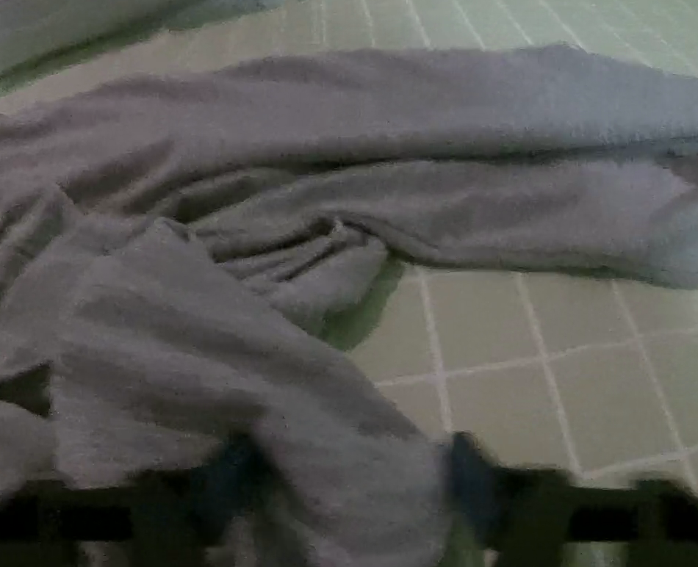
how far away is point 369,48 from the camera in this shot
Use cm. 33.6 cm
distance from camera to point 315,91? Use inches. 12.4 in
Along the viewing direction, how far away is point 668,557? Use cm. 5.5 cm
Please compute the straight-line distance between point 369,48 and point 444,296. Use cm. 21.4 cm
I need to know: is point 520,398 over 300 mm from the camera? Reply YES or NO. NO
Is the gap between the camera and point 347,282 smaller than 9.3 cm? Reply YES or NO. NO
